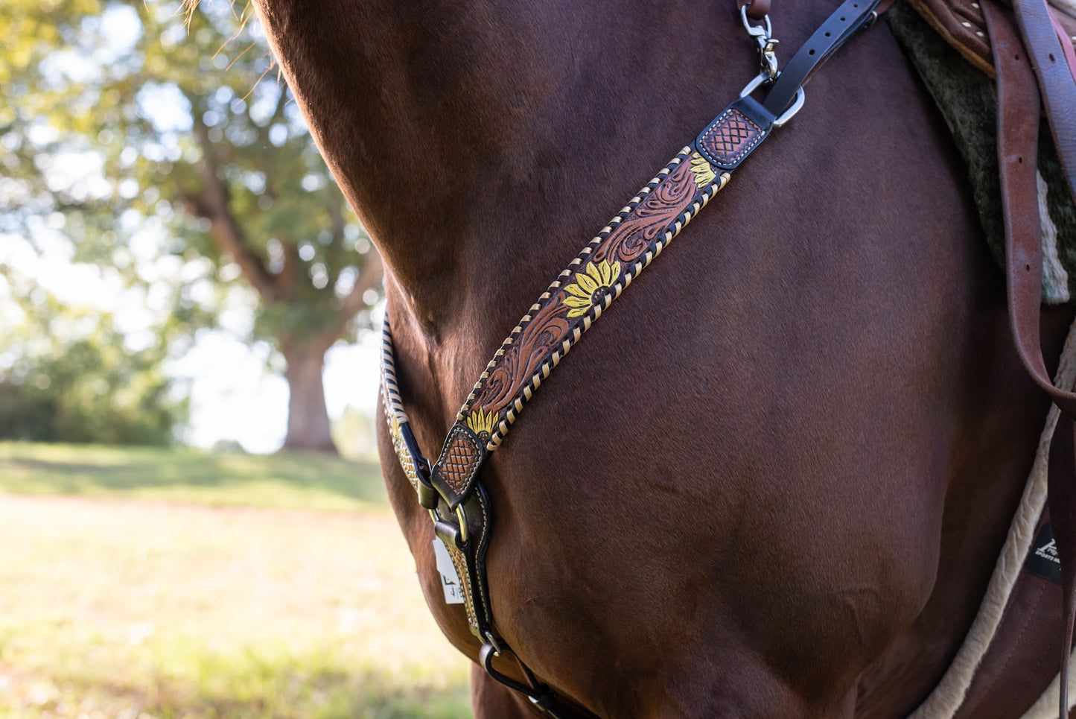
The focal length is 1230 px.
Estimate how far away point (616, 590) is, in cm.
107.6
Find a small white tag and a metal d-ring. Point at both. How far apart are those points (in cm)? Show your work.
Small white tag: at (447, 574), depth ≈ 122.8 cm
Metal d-ring: at (788, 111), depth ≈ 113.0 cm
Offset in the image plane ≈ 54.4 cm
Depth offset = 122.8 − 113.0 = 9.8 cm
Total distance = √(offset in the image plane² + depth offset²) = √(54.4² + 9.8²) = 55.3 cm
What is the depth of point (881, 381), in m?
1.109
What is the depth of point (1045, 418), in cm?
119.9
